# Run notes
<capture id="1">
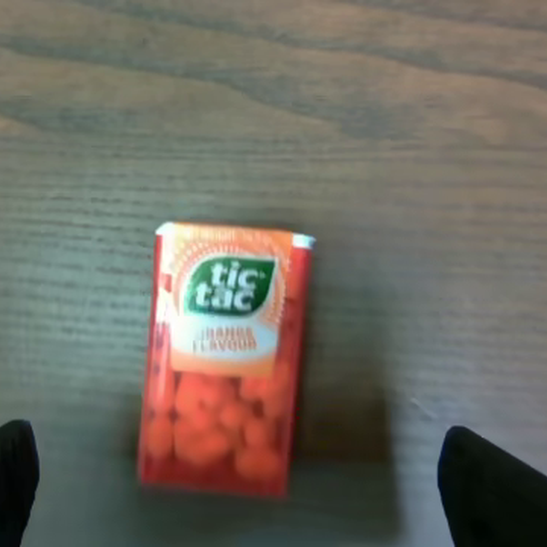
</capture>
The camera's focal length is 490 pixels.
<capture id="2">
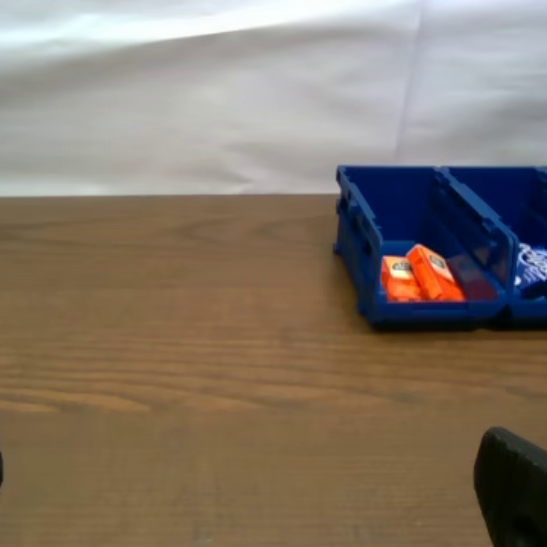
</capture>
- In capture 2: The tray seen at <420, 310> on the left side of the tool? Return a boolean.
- false
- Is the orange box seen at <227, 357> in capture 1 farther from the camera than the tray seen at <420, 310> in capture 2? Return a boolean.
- false
